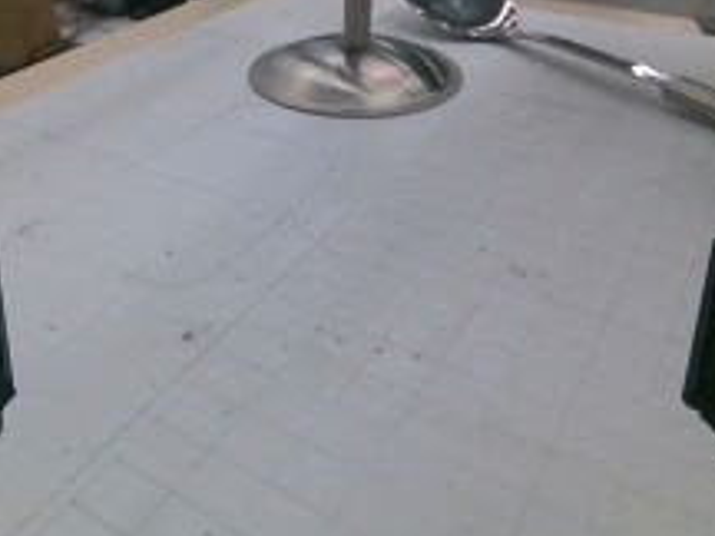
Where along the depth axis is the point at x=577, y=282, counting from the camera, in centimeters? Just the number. 32.4
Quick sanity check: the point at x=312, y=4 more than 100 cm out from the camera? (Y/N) N
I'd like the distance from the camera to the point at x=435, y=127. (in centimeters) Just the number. 44.2
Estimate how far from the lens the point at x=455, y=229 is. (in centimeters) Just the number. 35.2
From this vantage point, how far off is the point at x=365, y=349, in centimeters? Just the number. 28.3
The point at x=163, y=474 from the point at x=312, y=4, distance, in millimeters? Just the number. 509
